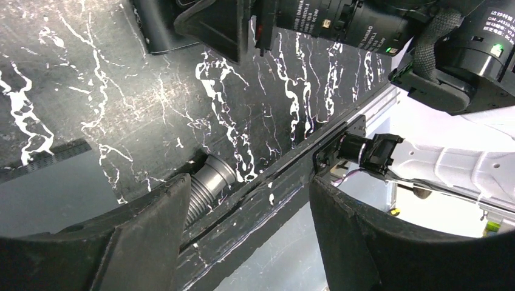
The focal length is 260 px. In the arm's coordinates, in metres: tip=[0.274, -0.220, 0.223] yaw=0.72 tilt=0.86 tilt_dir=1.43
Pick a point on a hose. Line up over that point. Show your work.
Hose: at (213, 176)
Spot straight below the gripper: (128, 114)
Gap right in the picture ≈ 0.082 m
Gap up in the picture ≈ -0.089 m
Picture right, in the arm's axes = (cos(yaw), sin(yaw)) = (cos(0.72), sin(0.72)) = (0.752, 0.659)
Picture up, in the arm's axes = (-sin(yaw), cos(yaw)) = (-0.659, 0.752)
Move = gap right × picture right + gap up × picture up = 0.082 × (0.752, 0.659) + (-0.089) × (-0.659, 0.752) = (0.120, -0.013) m
Goal = tip + move = (0.274, -0.220) + (0.120, -0.013) = (0.394, -0.233) m
Distance to move = √(0.120² + (-0.013)²) = 0.121 m
Already lined up (within 0.02 m)? 0.121 ≥ 0.02, so no
